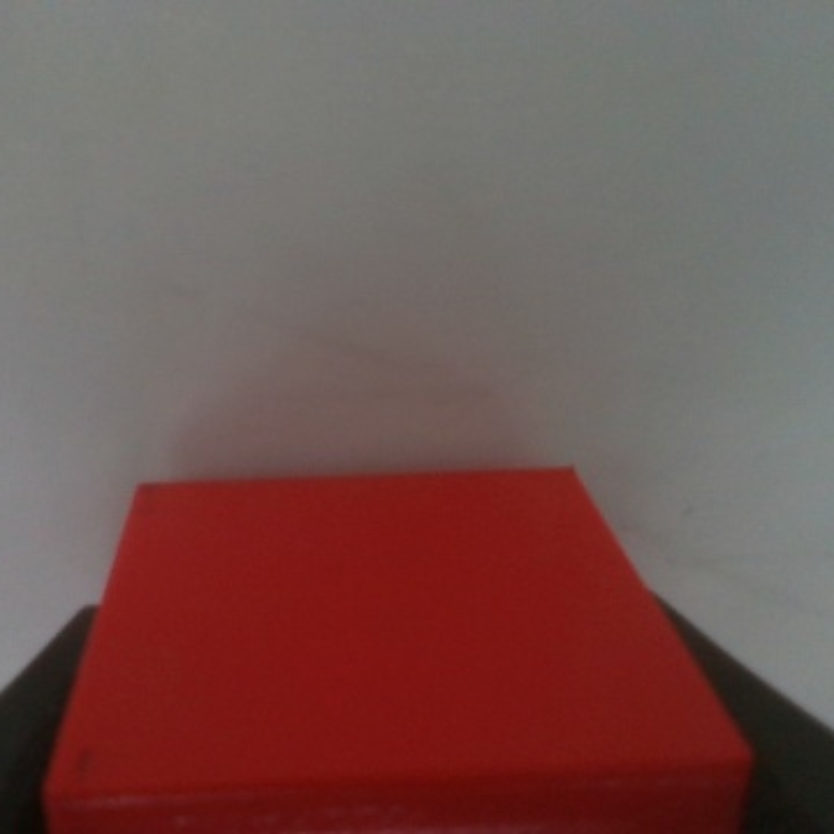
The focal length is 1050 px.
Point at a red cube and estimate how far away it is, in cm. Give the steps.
Position in the image: (385, 661)
Edges: (86, 650), (684, 650)
Size in the image = 684 - 86 = 598 px
Physical size ~ 5.5 cm
Depth = focal length * physical size / size in the image = 1050 * 5.5 / 598 = 9.7 cm
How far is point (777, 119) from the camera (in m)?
0.114
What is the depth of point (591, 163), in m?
0.113
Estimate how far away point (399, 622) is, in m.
0.097
